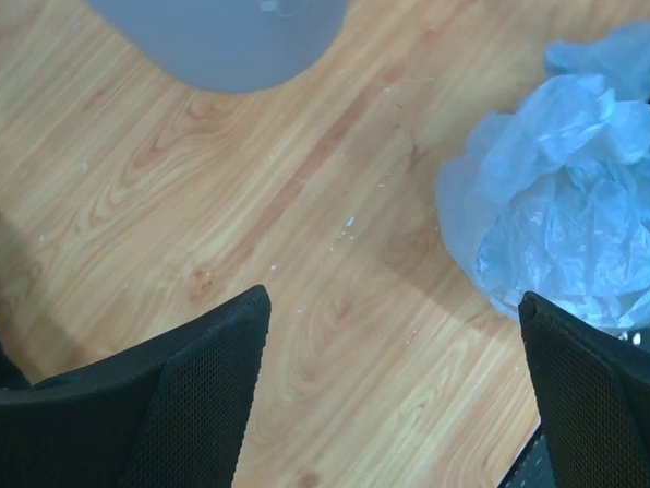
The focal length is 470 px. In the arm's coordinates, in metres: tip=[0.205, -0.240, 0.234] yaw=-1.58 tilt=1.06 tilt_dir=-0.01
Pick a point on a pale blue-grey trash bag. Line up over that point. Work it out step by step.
Pale blue-grey trash bag: at (604, 212)
Going straight down, the gripper lands at: (388, 307)
Gap right in the picture ≈ 0.122 m
Gap up in the picture ≈ 0.055 m
Picture right, in the arm's axes = (cos(yaw), sin(yaw)) = (cos(-1.58), sin(-1.58)) = (-0.009, -1.000)
Picture up, in the arm's axes = (-sin(yaw), cos(yaw)) = (1.000, -0.009)
Move = gap right · picture right + gap up · picture up = 0.122 · (-0.009, -1.000) + 0.055 · (1.000, -0.009) = (0.054, -0.122) m
New position = tip + move = (0.205, -0.240) + (0.054, -0.122) = (0.259, -0.362) m
Length of the move = √(0.054² + (-0.122)²) = 0.133 m
Lined up to begin with (within 0.02 m)? 0.133 ≥ 0.02, so no
